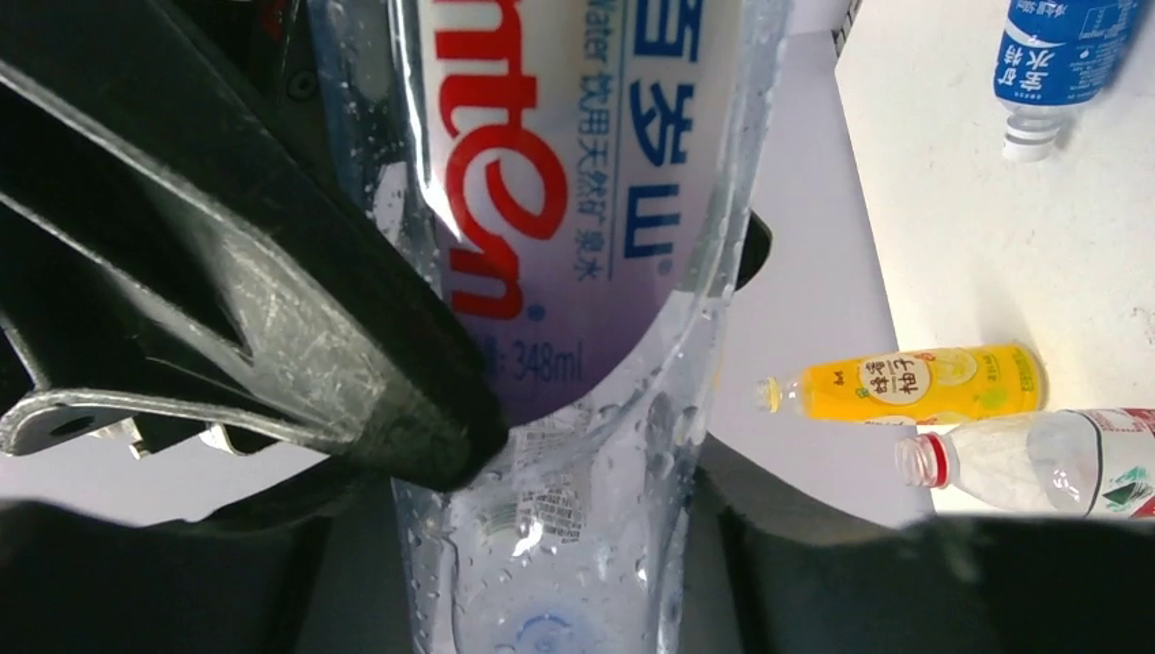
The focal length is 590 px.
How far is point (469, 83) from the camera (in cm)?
6.2
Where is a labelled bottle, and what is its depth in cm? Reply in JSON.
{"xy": [952, 384], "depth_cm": 47.4}
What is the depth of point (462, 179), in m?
0.067
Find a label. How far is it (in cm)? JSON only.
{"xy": [1064, 37], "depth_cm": 36.0}
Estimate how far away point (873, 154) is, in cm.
75.0
